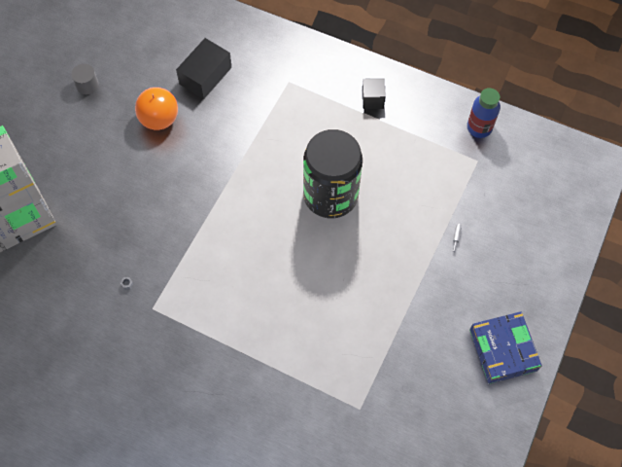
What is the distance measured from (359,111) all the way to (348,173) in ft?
0.758

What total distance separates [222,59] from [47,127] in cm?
30.4

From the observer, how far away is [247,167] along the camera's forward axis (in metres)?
1.456

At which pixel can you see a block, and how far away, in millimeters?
(204, 68), 1483 millimeters

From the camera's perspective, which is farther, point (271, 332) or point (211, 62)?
point (211, 62)

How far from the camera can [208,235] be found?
140.6 centimetres

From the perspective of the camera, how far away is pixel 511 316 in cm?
132.5

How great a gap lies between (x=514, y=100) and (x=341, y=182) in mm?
1341

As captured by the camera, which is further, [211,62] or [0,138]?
[211,62]

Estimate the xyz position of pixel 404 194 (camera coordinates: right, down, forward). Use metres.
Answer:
(0.147, -0.062, 1.439)

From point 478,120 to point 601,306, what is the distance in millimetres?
1012

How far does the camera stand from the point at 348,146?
51.95 inches

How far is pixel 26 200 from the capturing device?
4.312ft

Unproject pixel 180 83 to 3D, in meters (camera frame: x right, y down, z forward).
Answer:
(-0.216, -0.248, 1.514)

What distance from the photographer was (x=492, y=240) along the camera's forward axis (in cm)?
140.7

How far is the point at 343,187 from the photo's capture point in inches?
52.15

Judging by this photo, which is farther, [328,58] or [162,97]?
[328,58]

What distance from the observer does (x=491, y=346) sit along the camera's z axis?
1.306 meters
